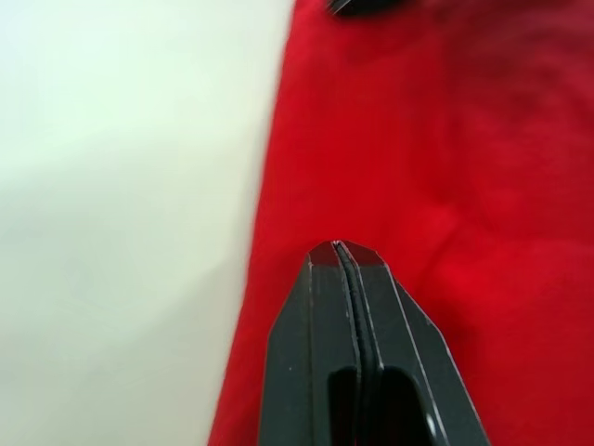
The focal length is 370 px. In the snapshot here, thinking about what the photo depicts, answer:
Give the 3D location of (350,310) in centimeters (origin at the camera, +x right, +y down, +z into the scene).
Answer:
(0.9, 1.5, 6.4)

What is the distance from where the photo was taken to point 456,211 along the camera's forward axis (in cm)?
11.2

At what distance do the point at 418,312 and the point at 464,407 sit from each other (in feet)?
0.054

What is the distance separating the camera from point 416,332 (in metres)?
0.061

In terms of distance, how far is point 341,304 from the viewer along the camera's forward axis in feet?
0.211

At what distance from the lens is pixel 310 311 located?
0.206ft

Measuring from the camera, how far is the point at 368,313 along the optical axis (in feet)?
0.209

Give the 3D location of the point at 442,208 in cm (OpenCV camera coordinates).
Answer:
(4.5, -0.4, 11.2)

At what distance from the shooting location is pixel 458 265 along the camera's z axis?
10.0cm

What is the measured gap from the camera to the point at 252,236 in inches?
4.48

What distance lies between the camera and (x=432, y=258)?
10.2cm

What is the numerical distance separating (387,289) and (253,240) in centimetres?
5.5

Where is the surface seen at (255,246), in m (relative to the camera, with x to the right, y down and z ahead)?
(-0.013, 0.007, 0.111)

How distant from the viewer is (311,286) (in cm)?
6.7
